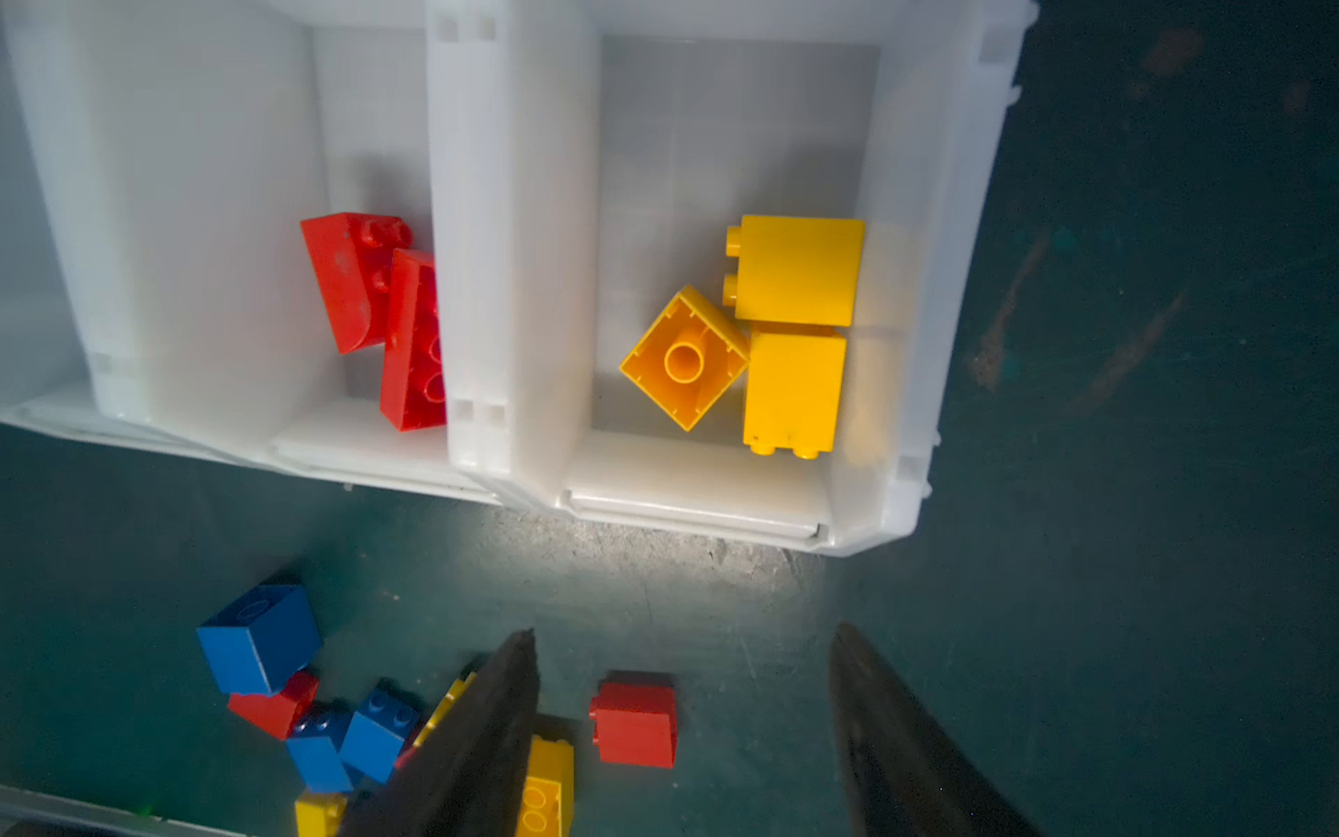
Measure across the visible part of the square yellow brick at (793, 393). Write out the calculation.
Physical size ≈ 4.1 cm
Edges: (788, 447), (800, 325)
Size in the image = √((800 - 788)² + (447 - 325)²) = 123 px
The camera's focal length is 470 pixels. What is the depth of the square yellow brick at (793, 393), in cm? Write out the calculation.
Distance from the camera = focal length · physical size / size in the image = 470 · 4.1 / 123 = 15.7 cm
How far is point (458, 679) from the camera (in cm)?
25.7
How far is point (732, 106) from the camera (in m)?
0.17
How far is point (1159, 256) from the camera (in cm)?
17.0
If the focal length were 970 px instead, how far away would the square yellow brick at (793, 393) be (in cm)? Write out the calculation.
Distance from the camera = focal length · physical size / size in the image = 970 · 4.1 / 123 = 32.3 cm
